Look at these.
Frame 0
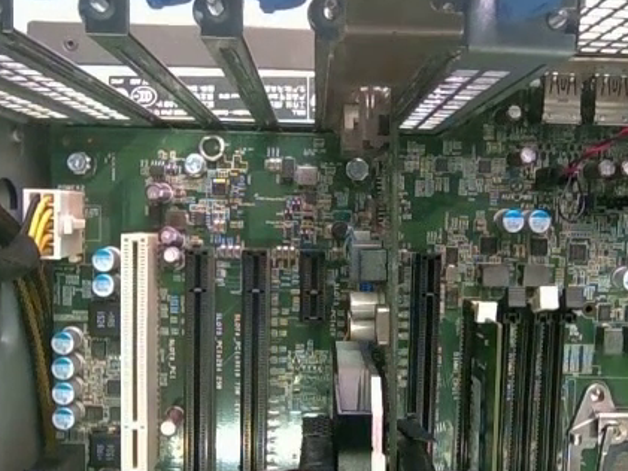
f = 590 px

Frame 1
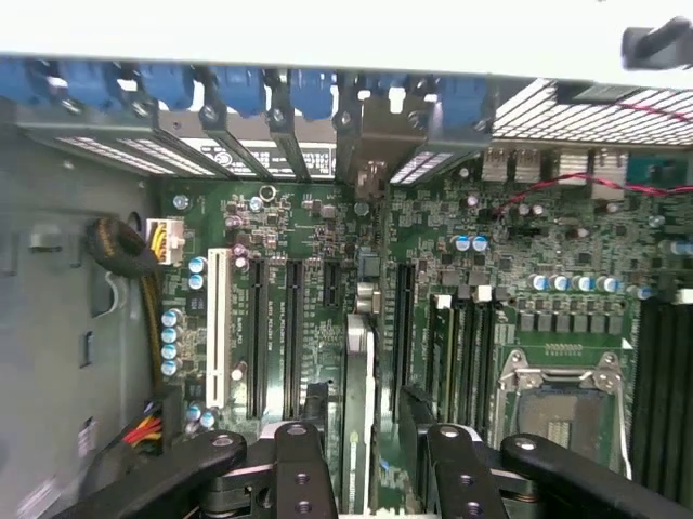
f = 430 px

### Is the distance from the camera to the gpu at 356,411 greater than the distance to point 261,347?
no

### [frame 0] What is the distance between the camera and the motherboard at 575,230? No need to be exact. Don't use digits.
twenty-one centimetres

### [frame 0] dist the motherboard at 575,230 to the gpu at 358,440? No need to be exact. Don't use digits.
thirteen centimetres

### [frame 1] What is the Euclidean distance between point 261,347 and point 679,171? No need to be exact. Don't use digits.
twenty-six centimetres

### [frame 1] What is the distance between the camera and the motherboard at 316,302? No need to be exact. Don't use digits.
twenty-four centimetres

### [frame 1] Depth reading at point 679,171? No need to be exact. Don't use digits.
twenty-four centimetres

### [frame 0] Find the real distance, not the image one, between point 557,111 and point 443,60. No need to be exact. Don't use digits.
ten centimetres

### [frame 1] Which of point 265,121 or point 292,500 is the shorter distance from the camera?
point 292,500

